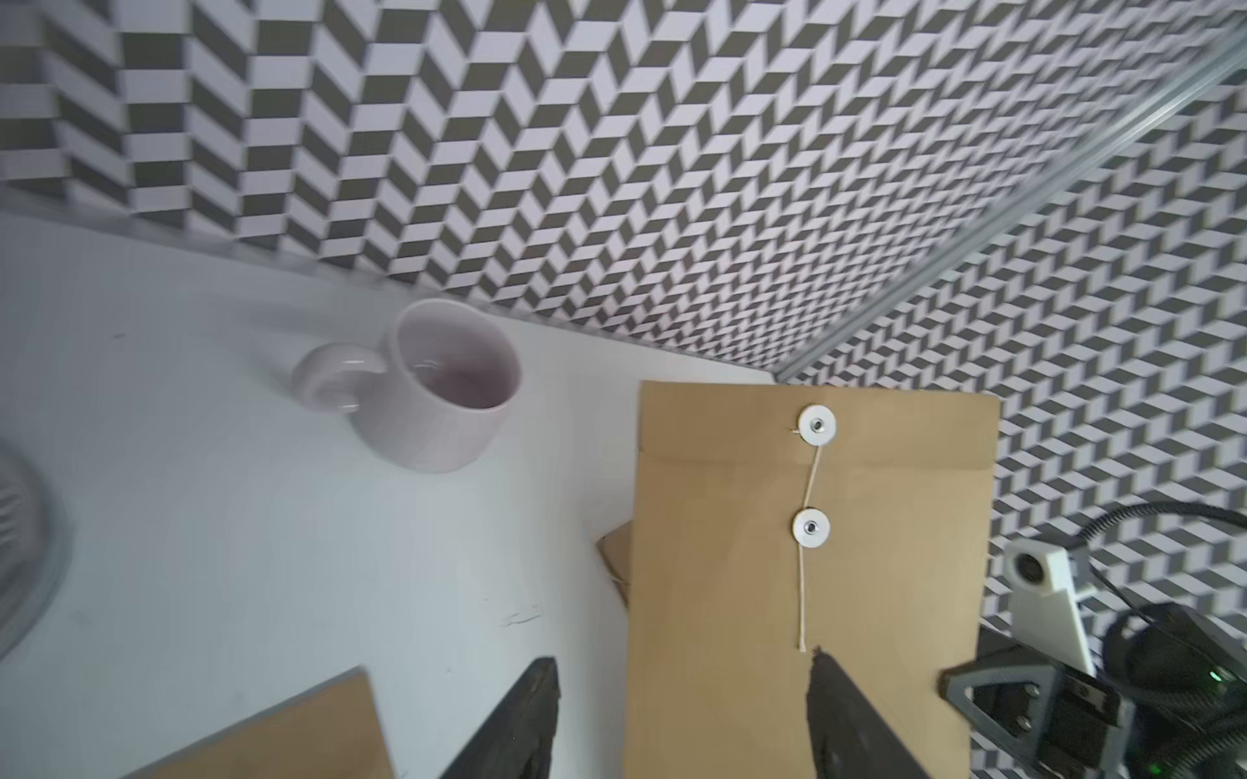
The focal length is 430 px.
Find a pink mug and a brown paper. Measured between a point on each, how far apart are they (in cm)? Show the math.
Pink mug: at (426, 391), depth ≈ 29.0 cm
Brown paper: at (903, 488), depth ≈ 25.7 cm
Difference across the image ≈ 30.4 cm
Depth difference = 29.0 - 25.7 = 3.3 cm
Straight-line distance = √(difference across the image² + depth difference²) = √(30.4² + 3.3²) = 30.6 cm
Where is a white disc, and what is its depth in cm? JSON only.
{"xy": [812, 526], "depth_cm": 26.0}
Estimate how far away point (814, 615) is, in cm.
26.3
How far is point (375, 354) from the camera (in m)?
0.286
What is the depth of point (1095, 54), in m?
0.456
